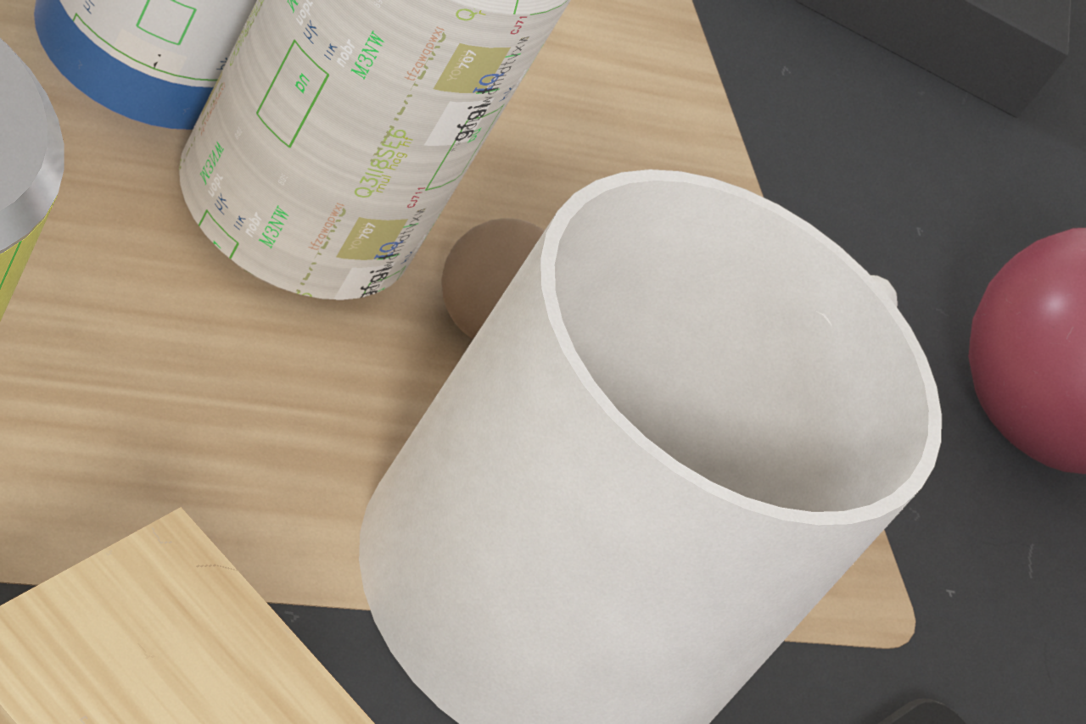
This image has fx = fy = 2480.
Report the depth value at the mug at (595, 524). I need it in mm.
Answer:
477
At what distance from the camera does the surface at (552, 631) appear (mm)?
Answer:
496
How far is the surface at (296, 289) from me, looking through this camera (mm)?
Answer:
573
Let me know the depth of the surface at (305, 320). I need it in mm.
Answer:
578
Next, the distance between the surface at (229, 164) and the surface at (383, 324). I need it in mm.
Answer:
56
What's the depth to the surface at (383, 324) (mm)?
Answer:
589
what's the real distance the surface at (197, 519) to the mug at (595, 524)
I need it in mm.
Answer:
97
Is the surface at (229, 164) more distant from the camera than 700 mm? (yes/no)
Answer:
no
